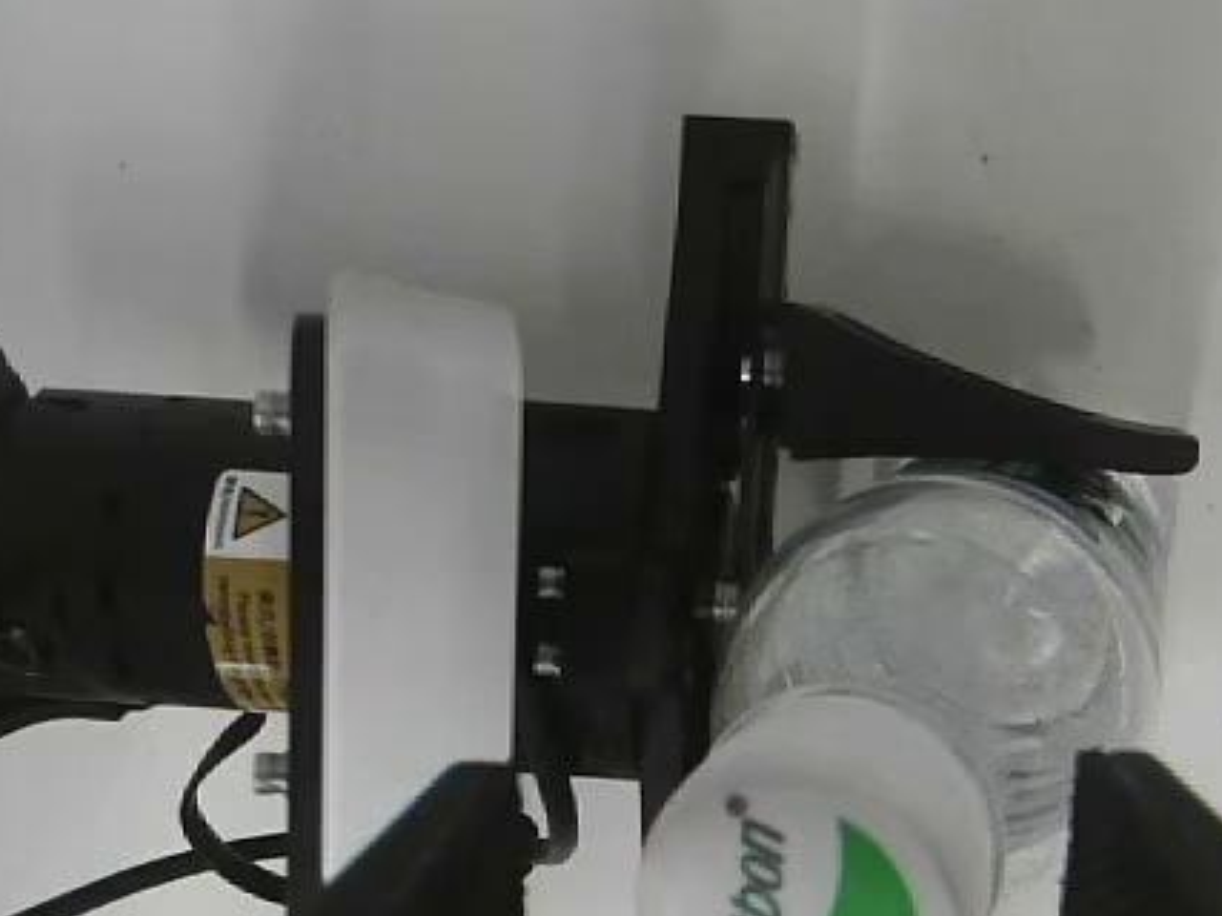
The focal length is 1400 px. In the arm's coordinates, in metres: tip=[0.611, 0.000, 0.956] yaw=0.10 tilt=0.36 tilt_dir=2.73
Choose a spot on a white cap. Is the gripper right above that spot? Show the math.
White cap: pixel (819, 863)
Spot straight below the gripper: (798, 859)
Offset right in the image ~ 0.003 m
Offset up in the image ~ 0.004 m
Image right, in the arm's axes = (cos(yaw), sin(yaw)) = (cos(0.10), sin(0.10)) = (0.995, 0.100)
Image up, in the arm's axes = (-sin(yaw), cos(yaw)) = (-0.100, 0.995)
Move = offset right * image right + offset up * image up = 0.003 * (0.995, 0.100) + 0.004 * (-0.100, 0.995) = (0.003, 0.004) m
Goal = tip + move = (0.611, 0.000) + (0.003, 0.004) = (0.614, 0.004) m
Distance to move = sqrt(0.003**2 + 0.004**2) = 0.005 m
Lined up (within 0.02 m)? 0.005 < 0.02, so yes
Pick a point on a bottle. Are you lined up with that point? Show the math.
Bottle: pixel (954, 634)
Spot straight below the gripper: (798, 859)
Offset right in the image ~ 0.002 m
Offset up in the image ~ 0.005 m
Image right, in the arm's axes = (cos(yaw), sin(yaw)) = (cos(0.10), sin(0.10)) = (0.995, 0.100)
Image up, in the arm's axes = (-sin(yaw), cos(yaw)) = (-0.100, 0.995)
Move = offset right * image right + offset up * image up = 0.002 * (0.995, 0.100) + 0.005 * (-0.100, 0.995) = (0.001, 0.005) m
Goal = tip + move = (0.611, 0.000) + (0.001, 0.005) = (0.612, 0.005) m
Distance to move = sqrt(0.001**2 + 0.005**2) = 0.005 m
Lined up (within 0.02 m)? 0.005 < 0.02, so yes
